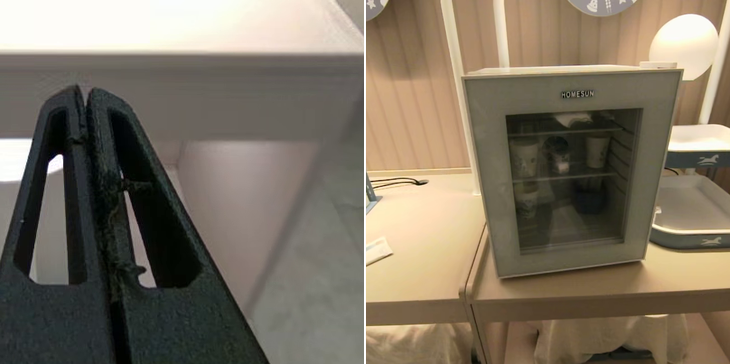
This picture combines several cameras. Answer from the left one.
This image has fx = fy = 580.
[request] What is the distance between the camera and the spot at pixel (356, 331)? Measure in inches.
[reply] 56.4 inches.
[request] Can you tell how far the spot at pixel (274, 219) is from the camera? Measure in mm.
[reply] 683 millimetres.
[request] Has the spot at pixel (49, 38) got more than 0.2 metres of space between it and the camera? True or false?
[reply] True.
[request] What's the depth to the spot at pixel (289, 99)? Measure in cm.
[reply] 52.8 centimetres.
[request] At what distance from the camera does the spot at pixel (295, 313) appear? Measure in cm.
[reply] 142.3 centimetres.
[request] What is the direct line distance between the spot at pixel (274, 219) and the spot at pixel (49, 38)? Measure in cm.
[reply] 34.6 centimetres.
